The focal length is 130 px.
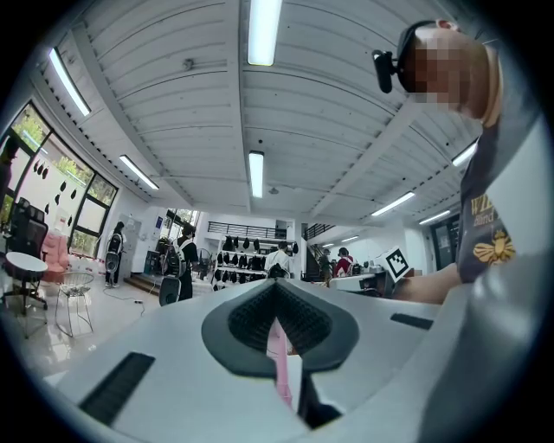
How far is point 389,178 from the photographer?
2.149 metres

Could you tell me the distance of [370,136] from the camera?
1.419 m

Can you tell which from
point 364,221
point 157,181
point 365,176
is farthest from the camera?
point 364,221

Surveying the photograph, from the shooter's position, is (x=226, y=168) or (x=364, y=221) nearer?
(x=226, y=168)

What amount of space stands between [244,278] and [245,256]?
1.650 ft

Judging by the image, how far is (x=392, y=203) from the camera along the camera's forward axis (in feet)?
7.595

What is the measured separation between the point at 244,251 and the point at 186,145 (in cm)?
255.0

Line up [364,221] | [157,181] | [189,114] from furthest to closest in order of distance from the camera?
[364,221]
[157,181]
[189,114]

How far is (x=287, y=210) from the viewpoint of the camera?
159.37 inches

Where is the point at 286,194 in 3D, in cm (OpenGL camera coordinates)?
(26.9, 60.5, -313.4)

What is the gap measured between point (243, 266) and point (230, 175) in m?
2.091

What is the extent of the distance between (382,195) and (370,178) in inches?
37.87

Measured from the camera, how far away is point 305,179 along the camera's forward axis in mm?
2531

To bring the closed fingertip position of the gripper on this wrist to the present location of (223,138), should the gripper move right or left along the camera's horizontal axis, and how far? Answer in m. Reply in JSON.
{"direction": "left", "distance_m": 0.779}

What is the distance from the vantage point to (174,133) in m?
1.505

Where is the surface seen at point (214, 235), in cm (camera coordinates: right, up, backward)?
(-364.1, -99.4, -726.4)

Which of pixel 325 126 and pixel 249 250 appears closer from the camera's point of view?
pixel 325 126

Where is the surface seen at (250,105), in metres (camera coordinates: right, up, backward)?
(-0.297, 1.342, -1.232)

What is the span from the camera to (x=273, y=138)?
5.564ft

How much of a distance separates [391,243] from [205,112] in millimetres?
6300

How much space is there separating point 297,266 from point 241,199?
241.1 centimetres

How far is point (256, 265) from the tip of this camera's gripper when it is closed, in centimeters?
309.7

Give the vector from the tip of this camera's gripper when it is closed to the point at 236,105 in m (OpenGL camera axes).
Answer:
(-0.391, 1.165, -0.905)

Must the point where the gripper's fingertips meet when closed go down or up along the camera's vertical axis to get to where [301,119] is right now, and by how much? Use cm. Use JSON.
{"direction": "up", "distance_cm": 130.0}

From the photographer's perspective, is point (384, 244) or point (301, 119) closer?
point (301, 119)

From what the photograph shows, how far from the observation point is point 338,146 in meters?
1.711

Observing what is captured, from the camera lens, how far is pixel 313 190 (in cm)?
290.2
